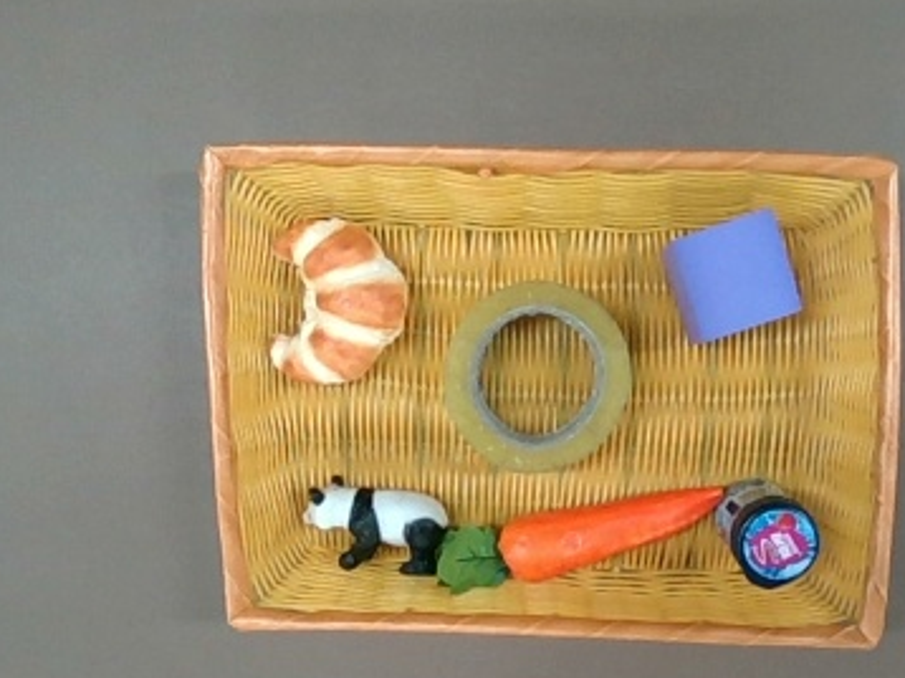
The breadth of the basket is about 279 millimetres.
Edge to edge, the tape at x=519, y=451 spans 109 millimetres.
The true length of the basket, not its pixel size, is 398 millimetres.
